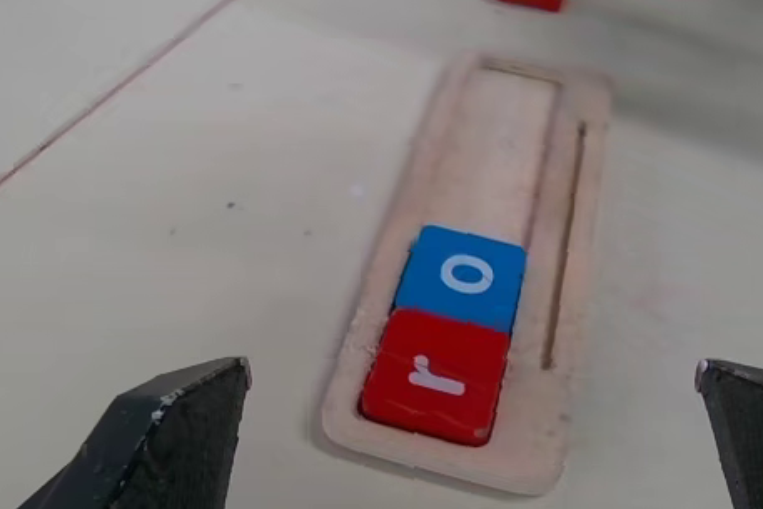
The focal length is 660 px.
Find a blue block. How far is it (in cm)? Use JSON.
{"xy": [459, 277], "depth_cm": 17.0}
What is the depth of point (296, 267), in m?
0.181
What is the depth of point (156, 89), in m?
0.216
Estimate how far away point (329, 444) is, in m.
0.150
